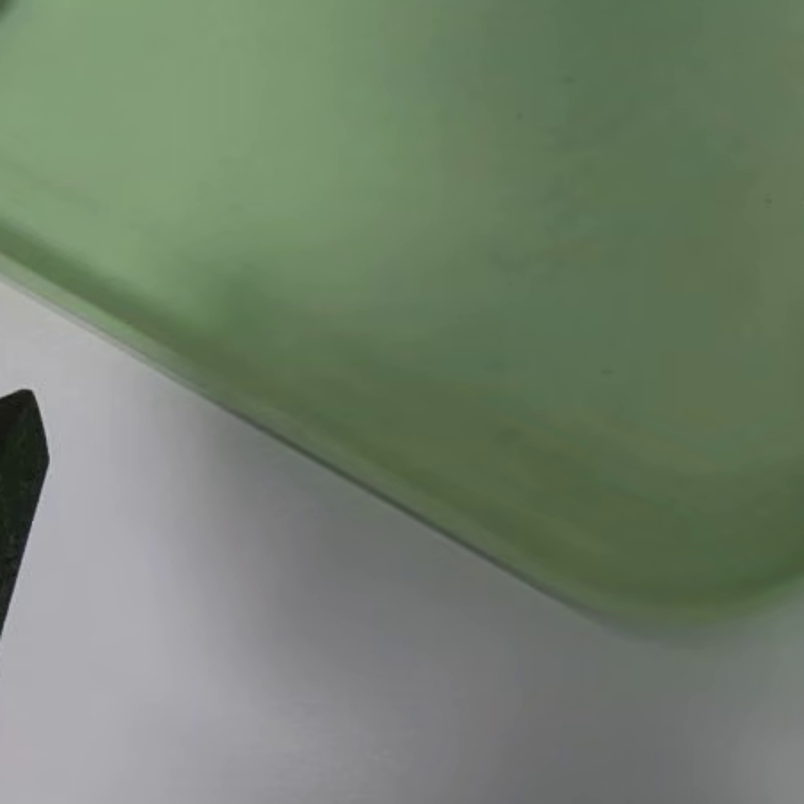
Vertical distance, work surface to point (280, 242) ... 0.00 metres
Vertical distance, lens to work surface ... 0.19 metres
